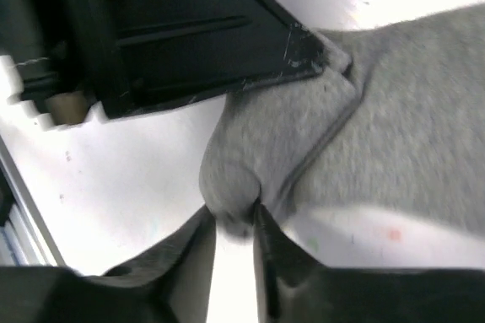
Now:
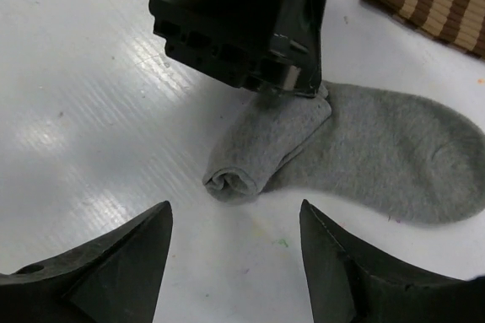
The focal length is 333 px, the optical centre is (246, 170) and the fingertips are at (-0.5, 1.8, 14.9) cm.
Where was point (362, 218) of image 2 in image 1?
[419, 237]
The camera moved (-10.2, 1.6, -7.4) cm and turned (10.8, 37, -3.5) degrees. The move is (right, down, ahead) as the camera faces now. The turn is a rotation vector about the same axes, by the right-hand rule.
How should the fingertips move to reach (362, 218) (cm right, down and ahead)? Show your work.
Same point in image 1: (419, 237)
Lens distortion: small
Without the rotation = (419, 237) rotated by (-10.8, -37, 3.5) degrees = (186, 301)
Parallax in x = 186 − 362 = -176 px
Pixels from centre = 186 − 246 = -60 px
Depth = (focal length × move right − pixels from centre × move ahead) / parallax = (333 × (-10.2) − (-60) × (-7.4)) / (-176) = (-3396.6 − 444) / (-176) = -3840.6 / (-176) = 21.8 cm
Right of the camera = (x − centre x) × depth / focal length = (362 − 246) × 21.8 / 333 = 7.6 cm
Down from the camera = (y − centre y) × depth / focal length = (218 − 170) × 21.8 / 333 = 3.1 cm
From the fingertips = (right, down, depth) − fingertips = (7.6, 3.1, 21.8) − (-0.5, 1.8, 14.9) = (8.1, 1.3, 6.9) cm
Would the fingertips close on that exact spot? no
